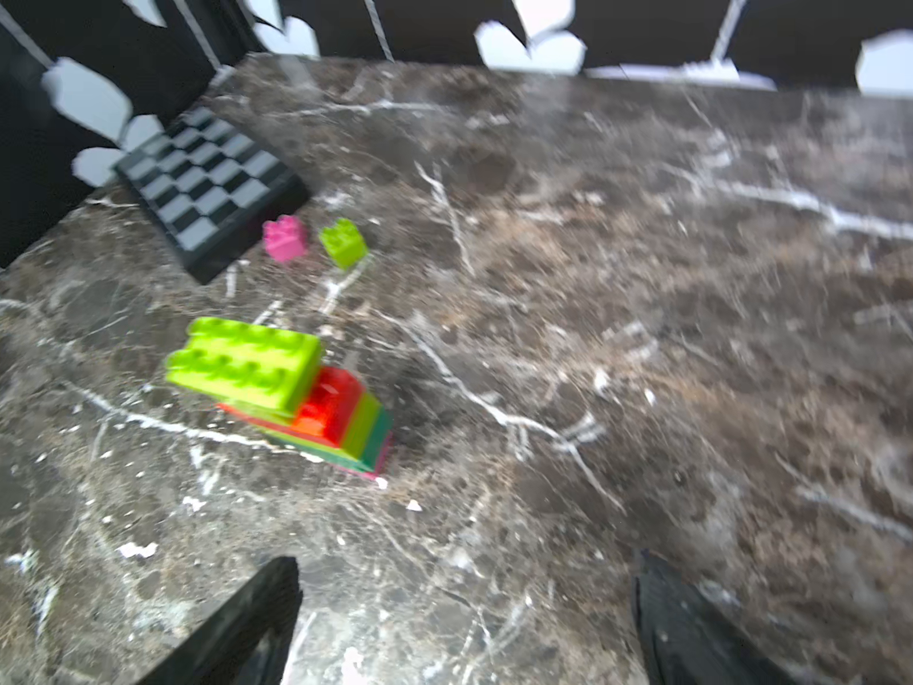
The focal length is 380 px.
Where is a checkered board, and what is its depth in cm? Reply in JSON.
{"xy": [210, 184], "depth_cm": 42.5}
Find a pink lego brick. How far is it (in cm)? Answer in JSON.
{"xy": [286, 246], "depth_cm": 37.1}
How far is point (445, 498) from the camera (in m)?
0.243
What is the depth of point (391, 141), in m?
0.442
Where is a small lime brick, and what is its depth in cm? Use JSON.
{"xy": [343, 241], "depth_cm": 34.8}
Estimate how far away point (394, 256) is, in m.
0.353
